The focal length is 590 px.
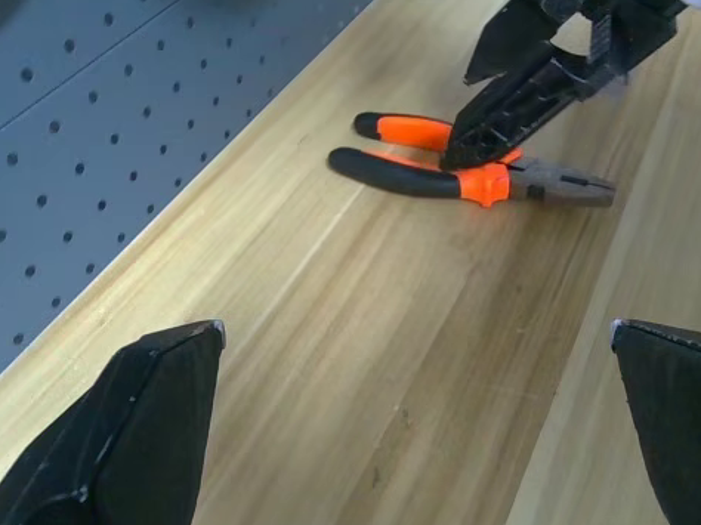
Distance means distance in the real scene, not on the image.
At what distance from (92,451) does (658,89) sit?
0.398m

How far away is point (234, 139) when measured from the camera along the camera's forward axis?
0.377m

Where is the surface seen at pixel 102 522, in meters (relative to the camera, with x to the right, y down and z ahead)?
(-0.027, 0.028, 0.062)

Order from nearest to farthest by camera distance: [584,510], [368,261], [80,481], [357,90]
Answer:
[80,481] → [584,510] → [368,261] → [357,90]

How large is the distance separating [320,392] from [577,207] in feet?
0.554

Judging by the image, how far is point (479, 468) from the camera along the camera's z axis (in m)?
0.229

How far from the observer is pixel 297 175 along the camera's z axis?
0.350 meters

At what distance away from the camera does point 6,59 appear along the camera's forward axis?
23.5cm

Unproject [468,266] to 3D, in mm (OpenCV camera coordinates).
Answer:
(59, 2, 292)

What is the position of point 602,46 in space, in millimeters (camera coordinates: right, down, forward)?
(111, -95, 254)

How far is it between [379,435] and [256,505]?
57 millimetres

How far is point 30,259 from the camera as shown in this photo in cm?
27.4

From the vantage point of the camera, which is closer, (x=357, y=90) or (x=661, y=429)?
(x=661, y=429)

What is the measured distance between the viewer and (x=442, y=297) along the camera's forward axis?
28.2 cm

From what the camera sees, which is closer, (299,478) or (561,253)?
(299,478)

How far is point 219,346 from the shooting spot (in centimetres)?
10.9

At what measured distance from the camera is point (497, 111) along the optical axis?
0.945 ft

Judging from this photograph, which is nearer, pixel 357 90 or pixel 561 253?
pixel 561 253

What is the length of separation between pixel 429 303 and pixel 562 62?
125 mm

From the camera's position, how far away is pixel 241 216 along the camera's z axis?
0.333 metres

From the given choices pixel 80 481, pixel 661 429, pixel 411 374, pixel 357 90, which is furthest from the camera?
pixel 357 90

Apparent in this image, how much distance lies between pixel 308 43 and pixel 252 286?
20.0 centimetres

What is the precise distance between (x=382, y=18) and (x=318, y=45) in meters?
0.062
